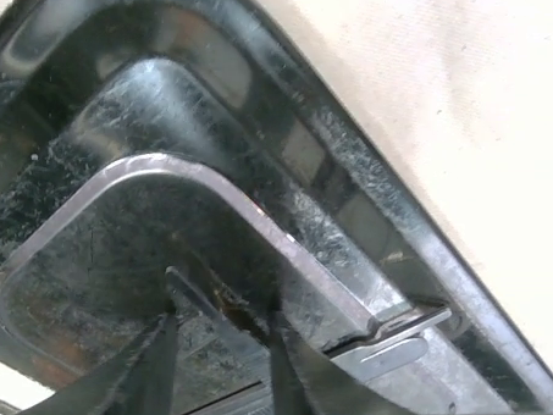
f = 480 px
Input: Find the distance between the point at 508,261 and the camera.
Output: 14.6 cm.
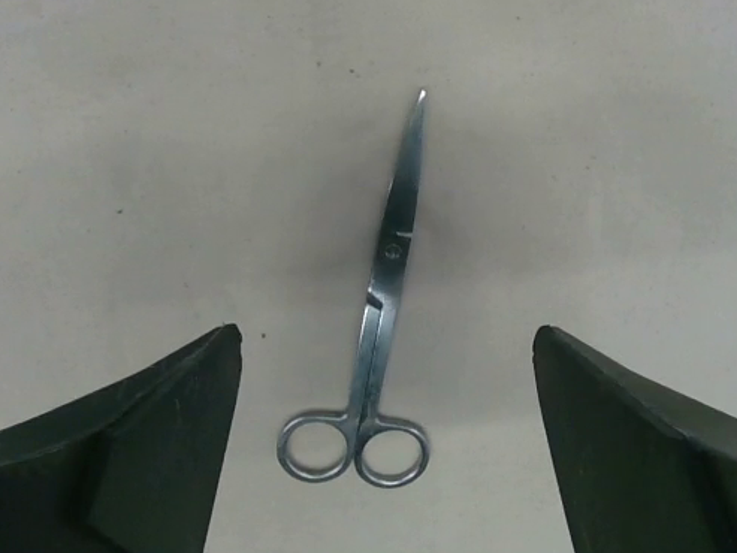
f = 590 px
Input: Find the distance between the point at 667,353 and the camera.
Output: 19.6 cm.
